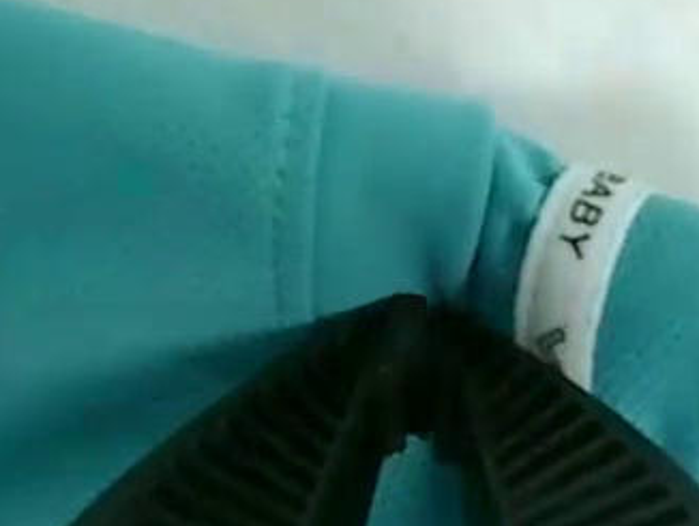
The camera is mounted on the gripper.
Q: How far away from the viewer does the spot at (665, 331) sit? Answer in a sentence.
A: Measured from the camera, the spot at (665, 331) is 11.8 cm away.
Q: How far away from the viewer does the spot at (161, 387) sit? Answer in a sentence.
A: Measured from the camera, the spot at (161, 387) is 13.0 cm away.
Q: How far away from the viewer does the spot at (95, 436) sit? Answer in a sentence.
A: Measured from the camera, the spot at (95, 436) is 13.1 cm away.
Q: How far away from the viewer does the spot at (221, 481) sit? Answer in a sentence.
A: Measured from the camera, the spot at (221, 481) is 9.9 cm away.
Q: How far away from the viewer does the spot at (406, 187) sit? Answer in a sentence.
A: Measured from the camera, the spot at (406, 187) is 12.1 cm away.
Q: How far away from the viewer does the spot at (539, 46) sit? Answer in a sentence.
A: Measured from the camera, the spot at (539, 46) is 11.4 cm away.
